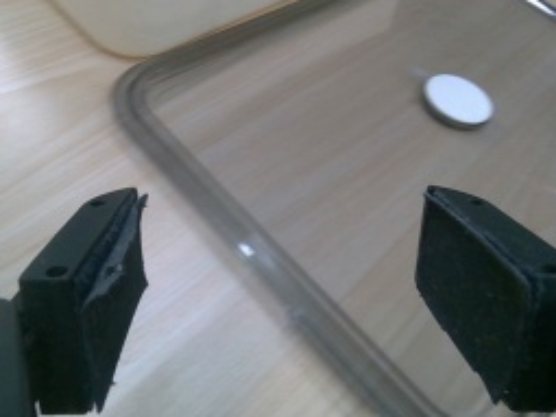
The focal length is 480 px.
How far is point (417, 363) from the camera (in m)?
0.166
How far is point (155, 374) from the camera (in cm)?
15.1
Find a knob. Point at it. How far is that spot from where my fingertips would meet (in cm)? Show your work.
Where the fingertips would meet: at (276, 221), depth: about 11.4 cm
Knob: at (458, 99), depth: about 24.7 cm
Forward = object depth - fingertip depth = 24.7 - 11.4 = 13.3 cm
Right of the fingertips: about 10.7 cm
Down from the fingertips: about -5.5 cm
Total distance = sqrt(forward^2 + right^2 + down^2) = sqrt(13.3^2 + 10.7^2 + (-5.5)^2) = 17.9 cm
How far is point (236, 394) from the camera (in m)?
0.151
